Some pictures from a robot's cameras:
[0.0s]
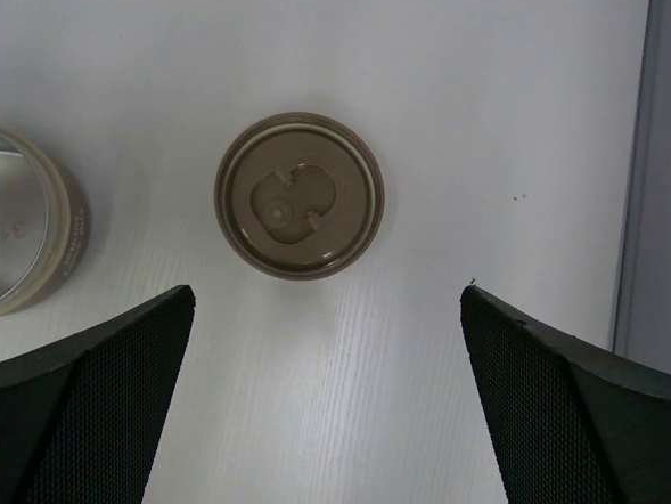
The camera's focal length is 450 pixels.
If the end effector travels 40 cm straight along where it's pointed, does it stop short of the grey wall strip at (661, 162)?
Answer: Nope.
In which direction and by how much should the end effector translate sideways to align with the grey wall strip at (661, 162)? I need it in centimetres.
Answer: About 27.4 cm to the right.
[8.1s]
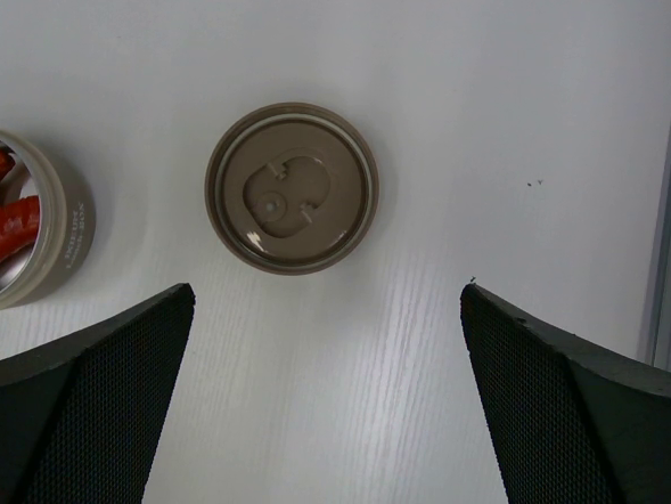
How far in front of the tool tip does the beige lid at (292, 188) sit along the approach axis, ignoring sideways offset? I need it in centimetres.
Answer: That'd be 14.4 cm.
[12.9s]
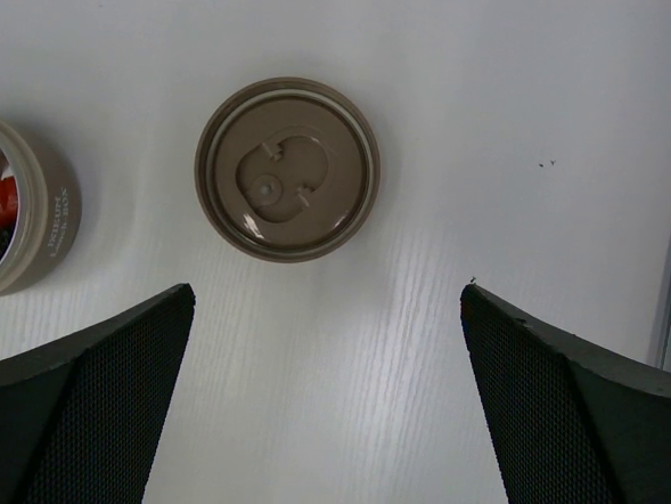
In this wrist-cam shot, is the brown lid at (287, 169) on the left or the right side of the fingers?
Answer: That's left.
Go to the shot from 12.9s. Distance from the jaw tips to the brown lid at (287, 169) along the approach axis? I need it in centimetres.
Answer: 14.0 cm in the pointing direction.
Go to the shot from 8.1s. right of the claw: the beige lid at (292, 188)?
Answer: Nope.
